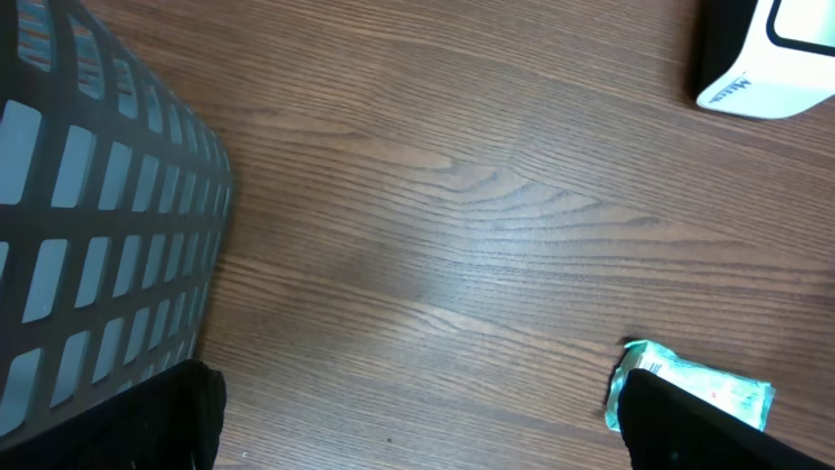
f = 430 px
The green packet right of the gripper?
yes
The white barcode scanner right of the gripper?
yes
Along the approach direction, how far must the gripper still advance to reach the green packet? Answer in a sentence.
In the gripper's forward direction, the gap from the tips to the green packet measures 7.2 inches.
